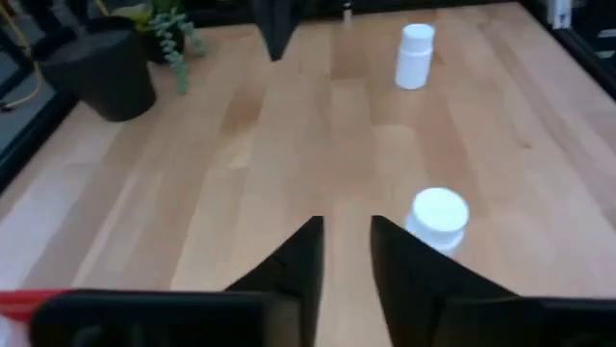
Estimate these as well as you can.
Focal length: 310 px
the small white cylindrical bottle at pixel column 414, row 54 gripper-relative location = right: 11.0 centimeters; up: 6.6 centimeters; forward: 29.7 centimeters
